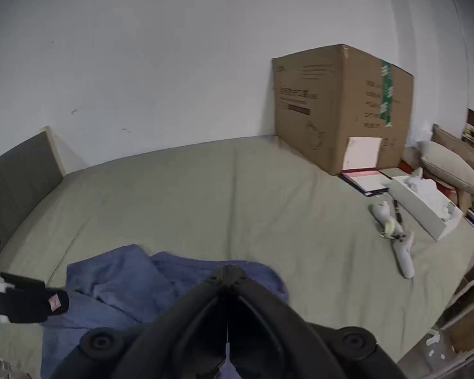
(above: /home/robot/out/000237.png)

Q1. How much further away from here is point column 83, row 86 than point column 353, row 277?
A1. 0.410 m

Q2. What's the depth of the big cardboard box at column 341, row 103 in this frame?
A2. 0.525 m

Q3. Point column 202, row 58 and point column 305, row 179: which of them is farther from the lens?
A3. point column 202, row 58

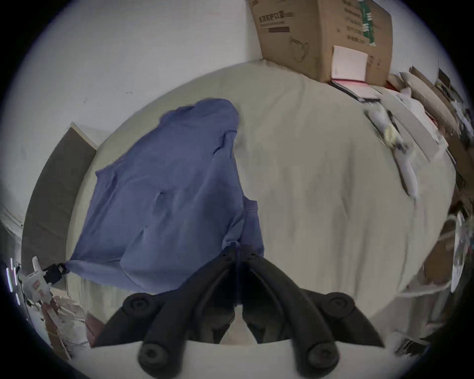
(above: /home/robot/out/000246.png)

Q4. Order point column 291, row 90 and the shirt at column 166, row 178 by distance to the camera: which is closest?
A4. the shirt at column 166, row 178

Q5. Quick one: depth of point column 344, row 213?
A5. 0.157 m

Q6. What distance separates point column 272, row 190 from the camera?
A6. 0.203 m

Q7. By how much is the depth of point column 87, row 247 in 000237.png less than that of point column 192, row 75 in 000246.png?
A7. 0.303 m

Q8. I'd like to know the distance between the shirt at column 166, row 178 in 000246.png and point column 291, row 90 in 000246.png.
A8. 0.429 m

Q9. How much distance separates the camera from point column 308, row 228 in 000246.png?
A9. 0.164 m

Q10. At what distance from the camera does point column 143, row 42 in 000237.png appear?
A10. 0.694 m

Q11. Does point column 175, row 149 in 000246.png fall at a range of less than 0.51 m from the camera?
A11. yes

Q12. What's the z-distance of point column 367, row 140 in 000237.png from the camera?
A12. 0.608 m

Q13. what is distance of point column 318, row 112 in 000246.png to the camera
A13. 0.263 m

